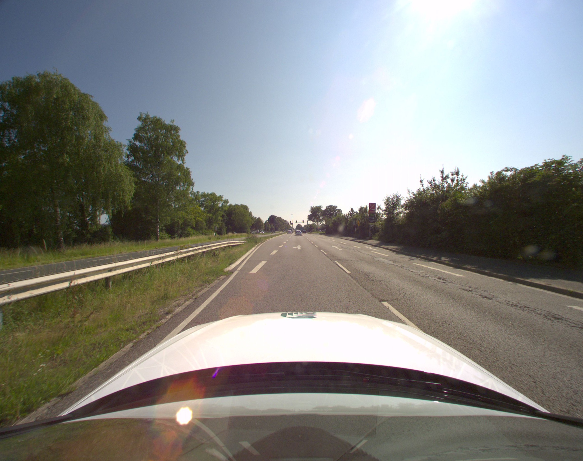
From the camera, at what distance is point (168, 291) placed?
581 centimetres

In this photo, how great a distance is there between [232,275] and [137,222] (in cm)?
3944

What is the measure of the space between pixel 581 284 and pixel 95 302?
39.4 feet

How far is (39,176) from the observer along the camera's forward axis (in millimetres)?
16465

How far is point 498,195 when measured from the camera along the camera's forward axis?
1028cm

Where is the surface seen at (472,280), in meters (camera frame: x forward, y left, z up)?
(6.94, -5.64, -1.61)

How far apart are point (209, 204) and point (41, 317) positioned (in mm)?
75756

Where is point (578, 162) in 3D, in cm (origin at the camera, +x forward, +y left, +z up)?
(898, -1164, 271)

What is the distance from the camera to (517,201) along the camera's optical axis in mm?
9552

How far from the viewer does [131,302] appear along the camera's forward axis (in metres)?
4.98

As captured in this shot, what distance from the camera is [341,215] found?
62445 millimetres

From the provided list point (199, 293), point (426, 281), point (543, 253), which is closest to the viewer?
point (199, 293)

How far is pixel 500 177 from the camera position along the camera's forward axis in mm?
10385

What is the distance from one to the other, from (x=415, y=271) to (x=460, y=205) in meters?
7.31

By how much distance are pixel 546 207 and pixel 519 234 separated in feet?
5.72

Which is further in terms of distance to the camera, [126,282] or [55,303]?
[126,282]

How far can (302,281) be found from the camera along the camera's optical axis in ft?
22.7

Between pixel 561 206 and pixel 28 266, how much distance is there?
29.0m

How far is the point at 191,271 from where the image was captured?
7495mm

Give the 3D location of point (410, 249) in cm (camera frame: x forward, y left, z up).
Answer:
(1638, -862, -147)

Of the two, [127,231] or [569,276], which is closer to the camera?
[569,276]

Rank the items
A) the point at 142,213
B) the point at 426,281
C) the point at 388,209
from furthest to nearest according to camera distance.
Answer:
the point at 142,213 → the point at 388,209 → the point at 426,281

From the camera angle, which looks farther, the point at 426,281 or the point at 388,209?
the point at 388,209
